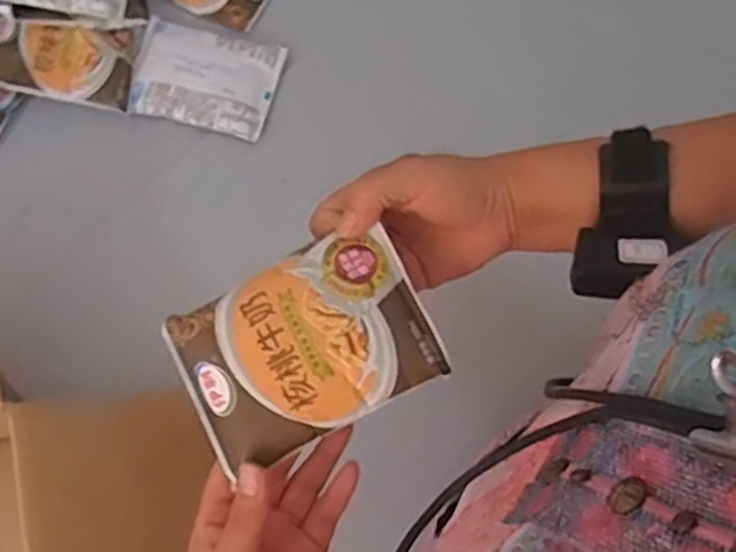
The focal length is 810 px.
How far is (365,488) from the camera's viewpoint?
651 millimetres

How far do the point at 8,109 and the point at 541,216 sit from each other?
0.497 meters

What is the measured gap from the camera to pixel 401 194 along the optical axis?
0.430 m

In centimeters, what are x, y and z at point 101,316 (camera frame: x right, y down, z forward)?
(-22.0, 3.4, 67.1)

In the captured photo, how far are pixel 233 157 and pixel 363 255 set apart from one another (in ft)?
1.005

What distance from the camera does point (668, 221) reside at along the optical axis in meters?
0.422

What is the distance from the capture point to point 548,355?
0.694 meters

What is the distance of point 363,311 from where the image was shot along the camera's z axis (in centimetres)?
41.9

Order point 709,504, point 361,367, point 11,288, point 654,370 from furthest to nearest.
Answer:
point 11,288 → point 361,367 → point 654,370 → point 709,504

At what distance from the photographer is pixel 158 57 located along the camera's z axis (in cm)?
71.2

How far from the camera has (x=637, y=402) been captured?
0.969 ft

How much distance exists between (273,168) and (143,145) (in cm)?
11.4

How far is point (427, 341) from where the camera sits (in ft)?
1.373

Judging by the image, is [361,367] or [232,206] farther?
[232,206]

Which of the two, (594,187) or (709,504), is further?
(594,187)

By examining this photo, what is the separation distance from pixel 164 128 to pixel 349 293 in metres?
0.356

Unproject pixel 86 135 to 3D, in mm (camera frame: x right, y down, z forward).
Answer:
(-245, -122, 708)

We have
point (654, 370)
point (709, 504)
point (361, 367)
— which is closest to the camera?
point (709, 504)

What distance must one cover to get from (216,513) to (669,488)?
25.0 cm

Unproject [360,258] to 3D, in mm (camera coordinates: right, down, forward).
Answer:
(-4, -9, 431)

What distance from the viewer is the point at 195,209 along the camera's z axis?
2.280ft

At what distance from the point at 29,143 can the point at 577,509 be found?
59.8 centimetres

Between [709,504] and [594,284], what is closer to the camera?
[709,504]
